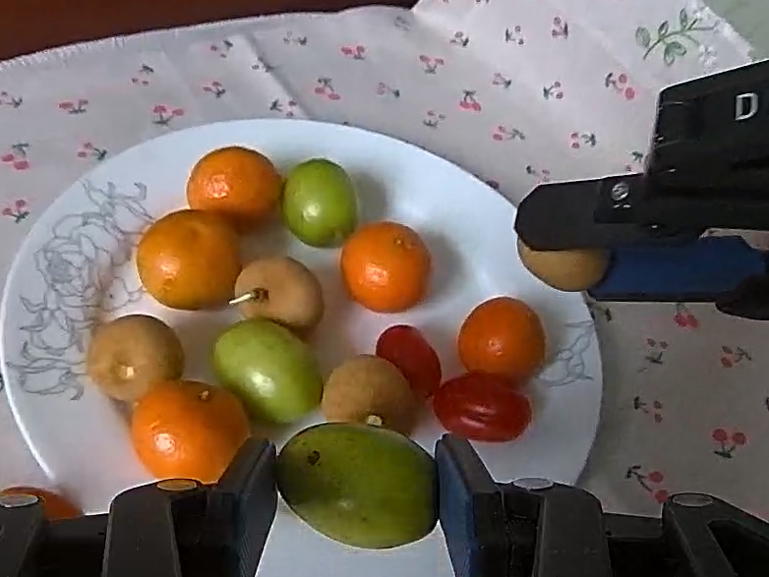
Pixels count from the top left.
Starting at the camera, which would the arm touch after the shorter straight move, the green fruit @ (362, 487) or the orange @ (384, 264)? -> The green fruit.
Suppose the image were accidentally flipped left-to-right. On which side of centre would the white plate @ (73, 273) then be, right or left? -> Right.
